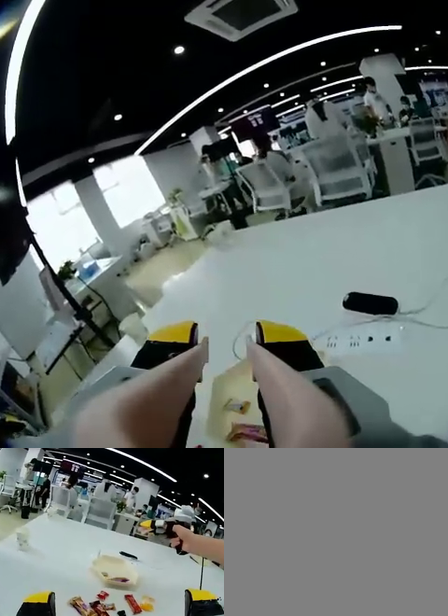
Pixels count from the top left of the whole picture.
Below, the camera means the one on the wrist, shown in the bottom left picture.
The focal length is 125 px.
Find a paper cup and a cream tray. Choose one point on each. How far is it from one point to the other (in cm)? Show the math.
Paper cup: at (23, 539), depth ≈ 39.7 cm
Cream tray: at (114, 564), depth ≈ 59.1 cm
Gap across the image ≈ 38.6 cm
Depth gap = 59.1 - 39.7 = 19.4 cm
Distance = √(gap across the image² + depth gap²) = √(38.6² + 19.4²) = 43.2 cm
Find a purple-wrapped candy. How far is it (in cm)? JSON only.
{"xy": [119, 579], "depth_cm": 46.4}
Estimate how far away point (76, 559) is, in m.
0.528
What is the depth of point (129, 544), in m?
0.999
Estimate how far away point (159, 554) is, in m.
1.023
